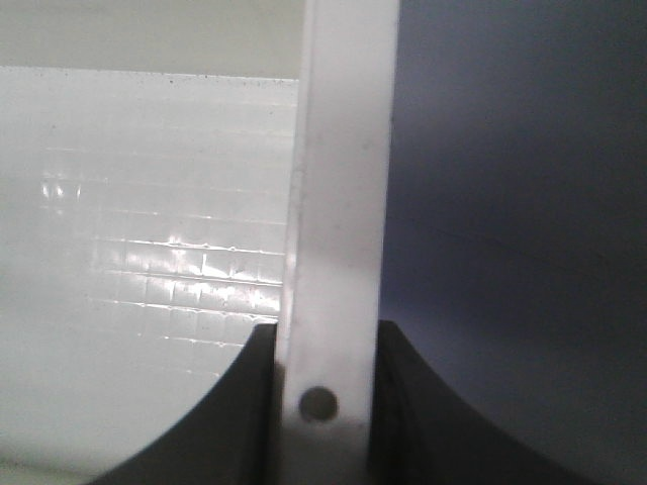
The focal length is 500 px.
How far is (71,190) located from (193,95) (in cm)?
10.1

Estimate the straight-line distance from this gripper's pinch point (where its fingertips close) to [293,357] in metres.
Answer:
0.037

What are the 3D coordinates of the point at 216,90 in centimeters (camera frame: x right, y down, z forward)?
(-6.9, -8.4, 31.9)

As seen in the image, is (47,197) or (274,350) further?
(47,197)

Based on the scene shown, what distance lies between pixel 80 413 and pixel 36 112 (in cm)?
19.8

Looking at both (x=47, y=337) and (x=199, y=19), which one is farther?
(x=47, y=337)

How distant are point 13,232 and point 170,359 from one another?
138 millimetres

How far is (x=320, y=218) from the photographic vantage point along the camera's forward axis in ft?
0.296

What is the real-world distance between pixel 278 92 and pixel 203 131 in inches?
2.10

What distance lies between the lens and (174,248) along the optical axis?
12.45 inches

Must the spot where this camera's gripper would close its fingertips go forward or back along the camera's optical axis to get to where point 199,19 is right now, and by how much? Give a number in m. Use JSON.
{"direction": "forward", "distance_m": 0.134}

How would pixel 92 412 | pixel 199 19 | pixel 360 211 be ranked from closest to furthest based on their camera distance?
pixel 360 211 < pixel 199 19 < pixel 92 412

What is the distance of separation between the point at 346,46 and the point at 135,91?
26.9 cm

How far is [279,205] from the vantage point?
31.6 cm

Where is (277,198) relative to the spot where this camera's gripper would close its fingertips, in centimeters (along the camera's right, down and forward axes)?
(-3.0, -4.5, 19.5)

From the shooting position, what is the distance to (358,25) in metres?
0.096

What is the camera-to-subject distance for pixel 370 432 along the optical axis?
0.089 m

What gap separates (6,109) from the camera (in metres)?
0.336

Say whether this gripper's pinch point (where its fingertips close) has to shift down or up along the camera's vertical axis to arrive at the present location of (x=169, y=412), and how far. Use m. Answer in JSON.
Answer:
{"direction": "down", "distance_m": 0.083}

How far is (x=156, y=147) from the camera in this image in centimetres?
32.1

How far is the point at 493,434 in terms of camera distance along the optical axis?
78mm

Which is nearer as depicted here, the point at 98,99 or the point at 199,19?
the point at 199,19

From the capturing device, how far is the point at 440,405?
0.086m

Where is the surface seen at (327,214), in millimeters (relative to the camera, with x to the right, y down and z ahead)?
(0, -1, 90)

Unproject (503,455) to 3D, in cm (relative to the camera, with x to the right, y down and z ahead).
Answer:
(2.5, 3.3, 7.2)

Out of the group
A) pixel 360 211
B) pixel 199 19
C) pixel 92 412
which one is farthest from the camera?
pixel 92 412

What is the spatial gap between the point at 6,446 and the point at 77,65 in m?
0.251
